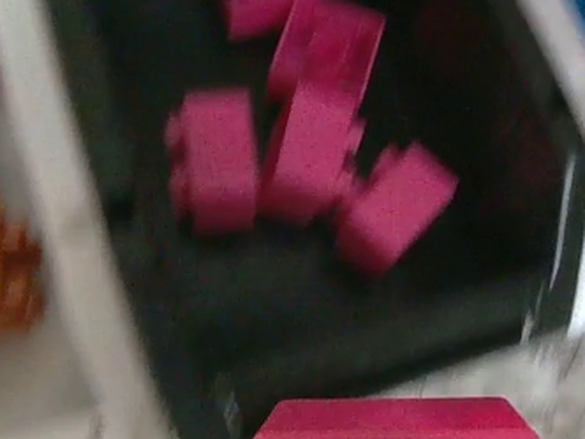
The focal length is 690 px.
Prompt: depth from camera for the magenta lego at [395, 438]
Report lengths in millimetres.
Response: Somewhere near 75 millimetres.

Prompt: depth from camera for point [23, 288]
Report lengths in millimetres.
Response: Somewhere near 197 millimetres.

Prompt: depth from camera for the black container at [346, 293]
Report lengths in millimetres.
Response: Somewhere near 228 millimetres.

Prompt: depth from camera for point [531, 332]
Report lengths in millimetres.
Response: Somewhere near 197 millimetres.

